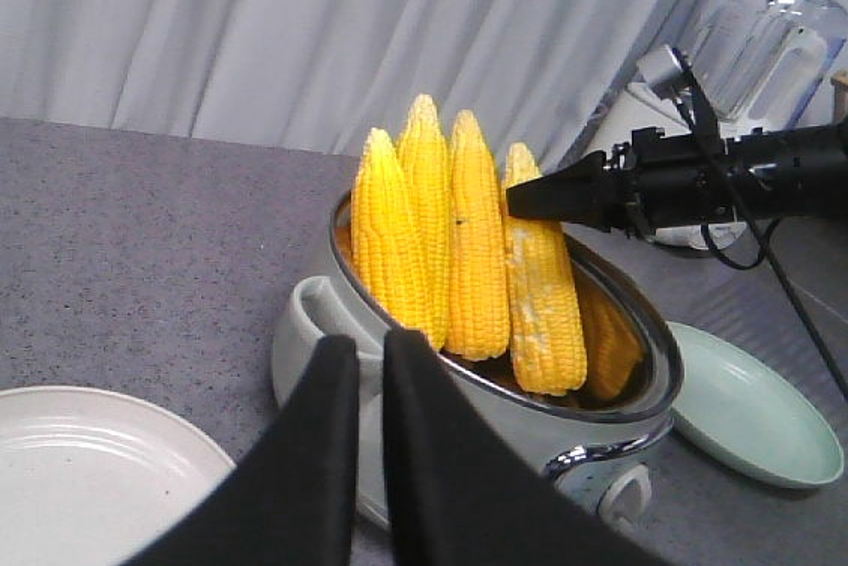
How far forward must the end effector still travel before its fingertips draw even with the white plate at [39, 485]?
approximately 201mm
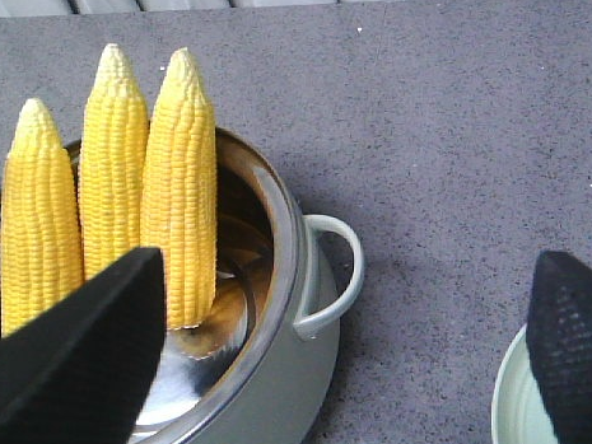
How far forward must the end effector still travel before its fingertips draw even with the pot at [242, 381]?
approximately 154mm
